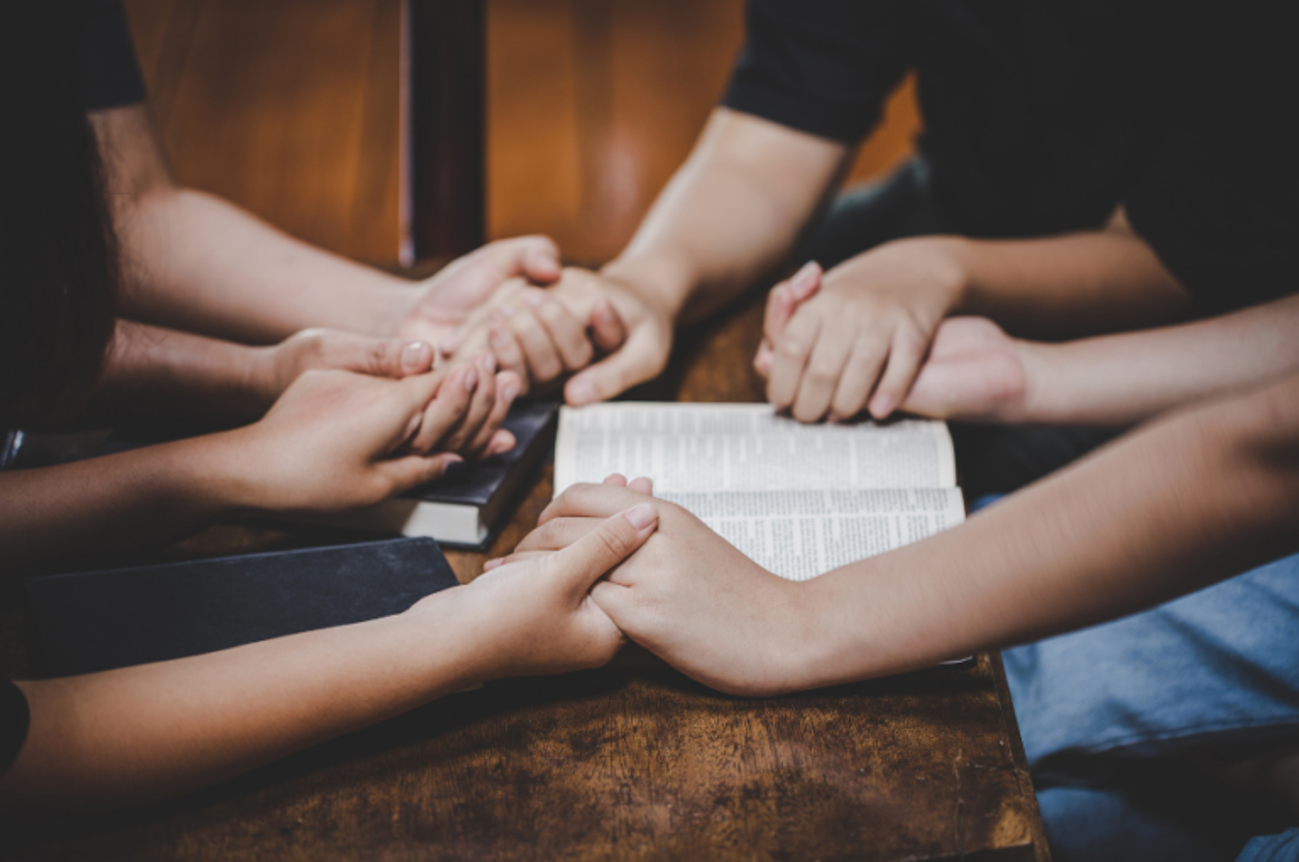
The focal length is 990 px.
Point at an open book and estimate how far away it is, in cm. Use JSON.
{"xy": [775, 477], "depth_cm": 56.1}
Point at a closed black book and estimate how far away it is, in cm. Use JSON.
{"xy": [224, 600], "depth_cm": 46.7}
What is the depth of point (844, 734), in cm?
44.4
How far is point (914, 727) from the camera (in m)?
0.447
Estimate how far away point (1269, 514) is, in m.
0.387
